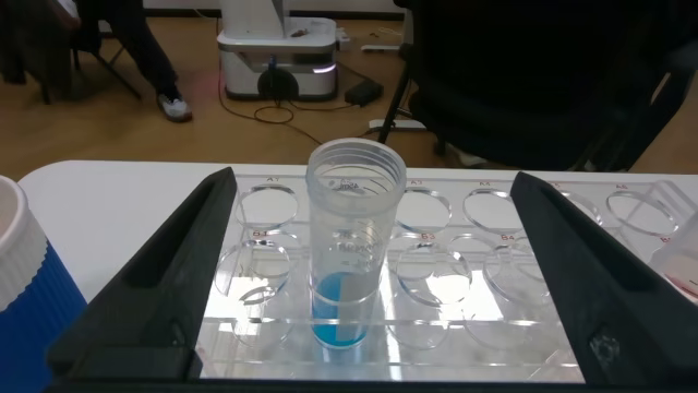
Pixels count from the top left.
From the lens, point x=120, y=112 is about 168.7 cm away.
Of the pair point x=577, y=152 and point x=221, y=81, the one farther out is point x=221, y=81.
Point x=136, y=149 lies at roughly 148.8 cm from the camera.
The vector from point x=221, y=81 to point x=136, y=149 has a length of 68.6 cm.
